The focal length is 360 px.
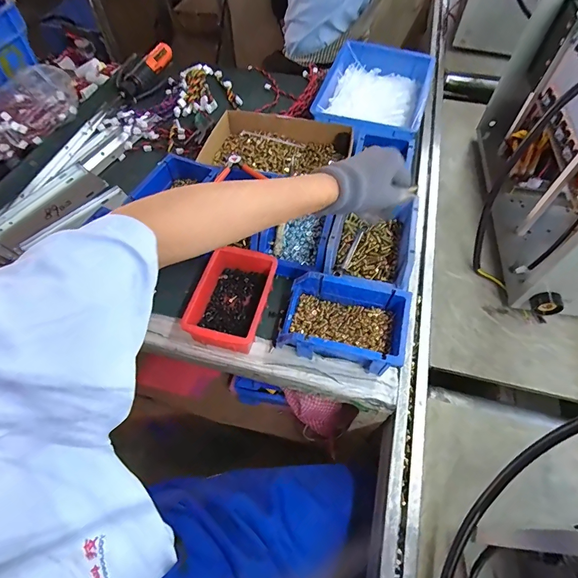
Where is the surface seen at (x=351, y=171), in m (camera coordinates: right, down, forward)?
(0.065, -0.123, 0.378)

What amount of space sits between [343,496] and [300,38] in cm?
118.3

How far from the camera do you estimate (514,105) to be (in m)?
0.729

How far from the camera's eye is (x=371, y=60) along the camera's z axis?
2.731 feet

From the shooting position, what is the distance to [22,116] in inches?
27.56

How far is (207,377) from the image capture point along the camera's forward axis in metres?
0.876

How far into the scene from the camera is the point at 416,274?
607 millimetres

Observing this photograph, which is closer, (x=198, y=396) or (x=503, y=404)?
(x=503, y=404)

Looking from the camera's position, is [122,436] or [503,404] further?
[122,436]

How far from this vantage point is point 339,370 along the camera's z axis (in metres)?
0.497

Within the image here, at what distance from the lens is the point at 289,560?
481 millimetres

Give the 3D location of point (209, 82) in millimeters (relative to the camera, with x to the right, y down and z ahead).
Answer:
(-187, -486, 848)

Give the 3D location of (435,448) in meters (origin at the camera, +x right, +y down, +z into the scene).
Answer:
(0.189, 0.206, 0.465)

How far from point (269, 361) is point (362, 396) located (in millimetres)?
134

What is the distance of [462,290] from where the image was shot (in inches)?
23.30

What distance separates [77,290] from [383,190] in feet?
1.069

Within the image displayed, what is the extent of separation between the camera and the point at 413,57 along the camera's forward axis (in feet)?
2.685

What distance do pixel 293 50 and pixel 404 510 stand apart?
122.6 centimetres

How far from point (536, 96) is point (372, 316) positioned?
0.506 m

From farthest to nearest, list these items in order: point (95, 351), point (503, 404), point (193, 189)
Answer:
point (503, 404)
point (193, 189)
point (95, 351)

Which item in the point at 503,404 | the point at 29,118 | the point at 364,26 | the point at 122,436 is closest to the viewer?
the point at 503,404

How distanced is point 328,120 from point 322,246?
31.3cm

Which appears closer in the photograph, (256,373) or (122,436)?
(256,373)
